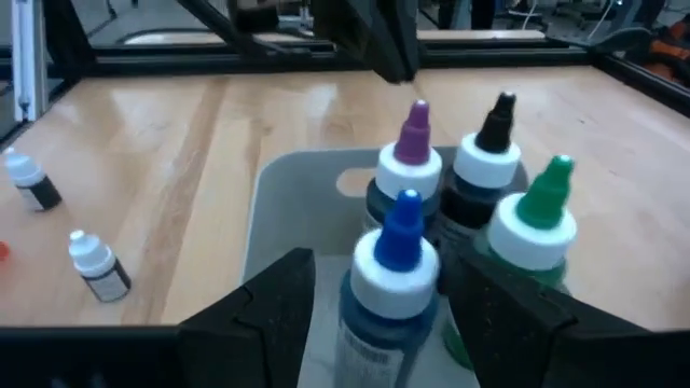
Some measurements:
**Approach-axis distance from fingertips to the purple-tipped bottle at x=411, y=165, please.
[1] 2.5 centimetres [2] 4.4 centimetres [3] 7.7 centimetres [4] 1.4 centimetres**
2

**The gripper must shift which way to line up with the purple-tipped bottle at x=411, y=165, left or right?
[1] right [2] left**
1

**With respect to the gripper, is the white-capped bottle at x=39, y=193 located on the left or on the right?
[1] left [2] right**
1

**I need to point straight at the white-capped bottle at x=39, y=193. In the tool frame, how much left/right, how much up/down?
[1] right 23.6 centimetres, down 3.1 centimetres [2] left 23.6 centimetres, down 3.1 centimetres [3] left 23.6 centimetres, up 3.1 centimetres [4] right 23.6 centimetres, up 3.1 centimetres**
2

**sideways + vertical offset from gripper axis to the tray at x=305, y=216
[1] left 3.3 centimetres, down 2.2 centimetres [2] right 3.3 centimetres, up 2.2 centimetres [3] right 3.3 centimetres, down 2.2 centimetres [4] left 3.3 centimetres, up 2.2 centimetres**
1

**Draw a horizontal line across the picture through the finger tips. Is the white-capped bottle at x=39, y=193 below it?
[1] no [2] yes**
1

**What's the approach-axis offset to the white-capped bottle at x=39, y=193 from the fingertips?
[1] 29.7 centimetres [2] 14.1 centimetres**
2

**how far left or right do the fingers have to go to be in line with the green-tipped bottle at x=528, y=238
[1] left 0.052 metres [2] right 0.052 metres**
2

